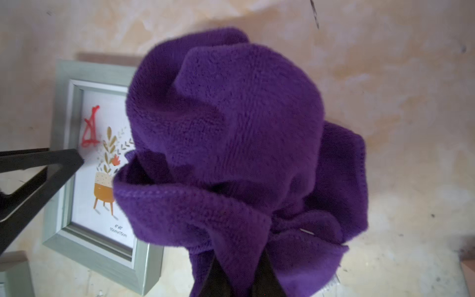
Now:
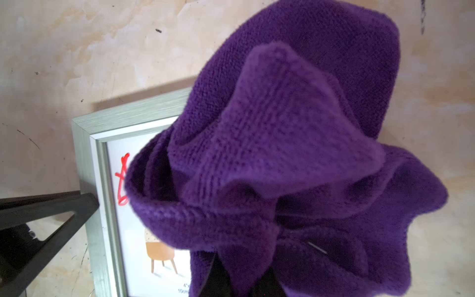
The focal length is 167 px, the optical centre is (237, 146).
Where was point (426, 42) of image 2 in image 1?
[323, 33]
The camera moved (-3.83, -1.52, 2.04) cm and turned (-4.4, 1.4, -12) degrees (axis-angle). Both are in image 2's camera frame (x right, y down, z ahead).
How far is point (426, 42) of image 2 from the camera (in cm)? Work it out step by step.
In image 1: (323, 33)
Lens distortion: small, but non-square pixels can throw off triangulation
Depth by eye ≈ 10.2 cm
